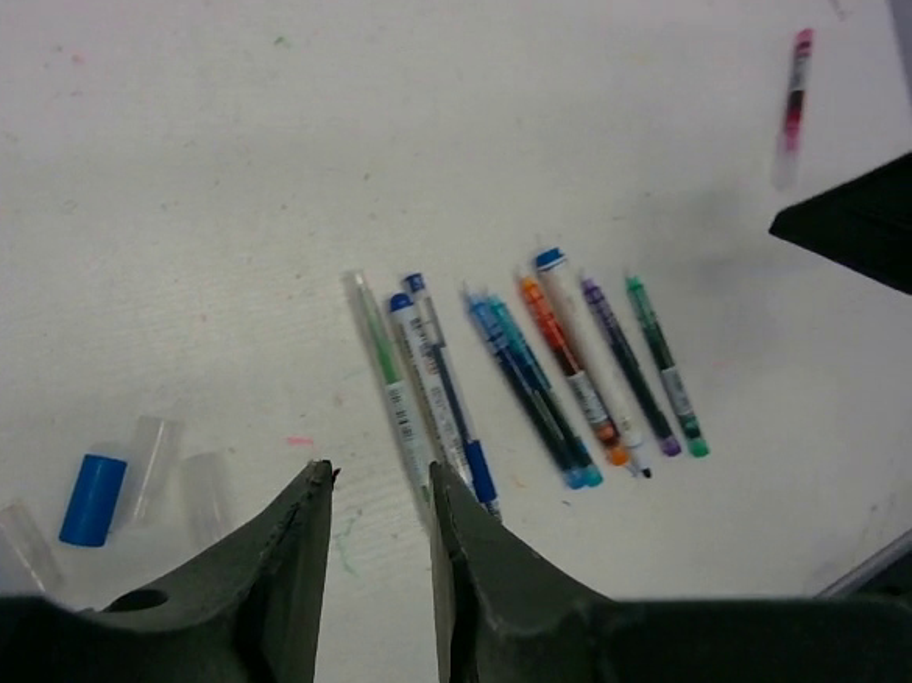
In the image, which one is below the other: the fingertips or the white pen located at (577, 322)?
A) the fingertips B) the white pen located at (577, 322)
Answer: A
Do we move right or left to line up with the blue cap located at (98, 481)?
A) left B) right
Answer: A
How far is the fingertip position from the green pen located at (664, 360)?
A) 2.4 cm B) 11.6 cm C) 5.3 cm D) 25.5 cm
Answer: D
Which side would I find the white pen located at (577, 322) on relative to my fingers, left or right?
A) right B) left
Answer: A
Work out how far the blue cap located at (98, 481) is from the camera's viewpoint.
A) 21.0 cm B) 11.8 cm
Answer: A
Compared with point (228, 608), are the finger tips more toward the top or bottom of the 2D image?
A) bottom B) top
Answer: B
